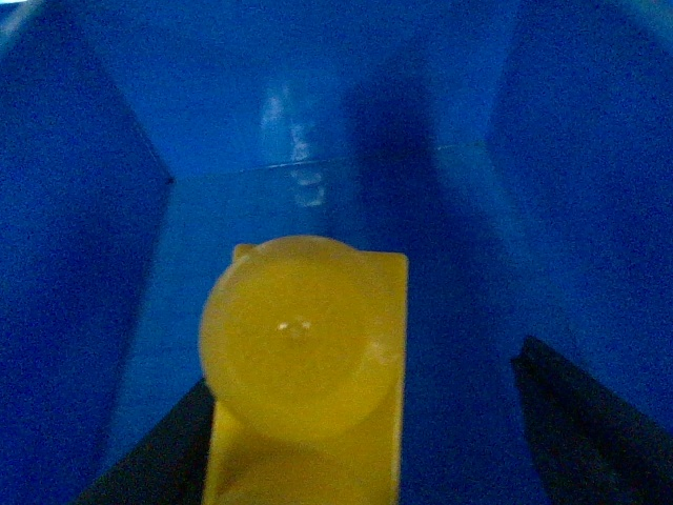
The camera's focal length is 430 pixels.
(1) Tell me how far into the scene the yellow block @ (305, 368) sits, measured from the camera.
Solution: about 2.5 inches
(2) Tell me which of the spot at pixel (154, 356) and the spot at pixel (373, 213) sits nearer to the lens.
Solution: the spot at pixel (154, 356)
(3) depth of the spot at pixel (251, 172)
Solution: about 15.6 inches
